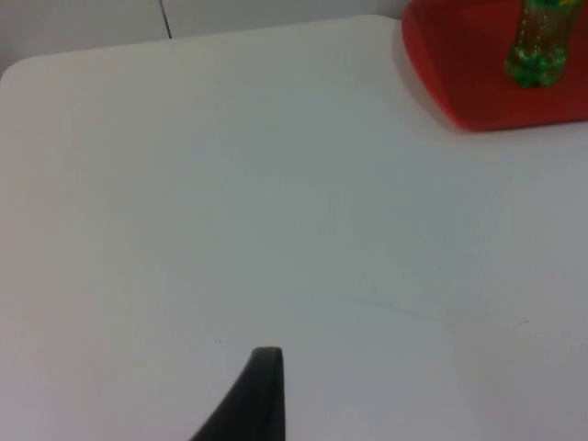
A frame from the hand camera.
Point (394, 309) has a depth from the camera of 45.7 centimeters.
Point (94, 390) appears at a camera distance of 42.6 centimeters.
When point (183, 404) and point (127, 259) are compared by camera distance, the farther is point (127, 259).
